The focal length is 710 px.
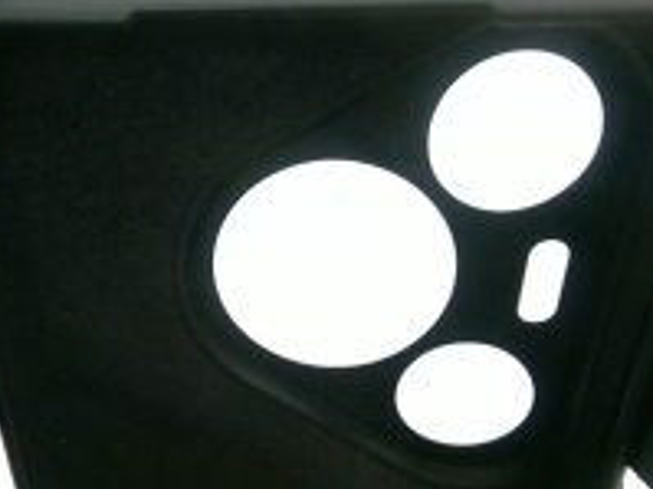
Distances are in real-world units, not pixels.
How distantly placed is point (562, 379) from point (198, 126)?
0.05m

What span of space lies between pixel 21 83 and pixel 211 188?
2.0cm

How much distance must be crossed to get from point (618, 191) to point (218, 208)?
0.04 metres

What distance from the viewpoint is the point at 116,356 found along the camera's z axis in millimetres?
75

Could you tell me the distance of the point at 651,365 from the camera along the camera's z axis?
0.08 meters

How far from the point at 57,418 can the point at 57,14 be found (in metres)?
0.04

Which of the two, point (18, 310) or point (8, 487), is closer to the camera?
point (18, 310)

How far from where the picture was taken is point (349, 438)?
8.2 centimetres

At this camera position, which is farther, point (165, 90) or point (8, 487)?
point (8, 487)

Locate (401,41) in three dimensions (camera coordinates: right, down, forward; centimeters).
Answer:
(0.6, -1.7, 6.3)

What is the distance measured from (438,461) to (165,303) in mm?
38

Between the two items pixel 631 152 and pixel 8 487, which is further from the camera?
pixel 8 487

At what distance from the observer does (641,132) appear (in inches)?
2.68

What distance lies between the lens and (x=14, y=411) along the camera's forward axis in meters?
0.08

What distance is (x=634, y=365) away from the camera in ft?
0.27

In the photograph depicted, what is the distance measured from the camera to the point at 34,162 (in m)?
0.07

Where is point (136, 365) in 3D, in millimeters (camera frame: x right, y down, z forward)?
(-21, 13, 76)

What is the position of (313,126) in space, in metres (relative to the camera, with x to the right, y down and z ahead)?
(-0.001, -0.011, 0.066)

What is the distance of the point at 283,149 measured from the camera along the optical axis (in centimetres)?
6.7

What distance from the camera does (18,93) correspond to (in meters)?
0.06

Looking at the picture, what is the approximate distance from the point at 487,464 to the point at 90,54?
2.47 inches
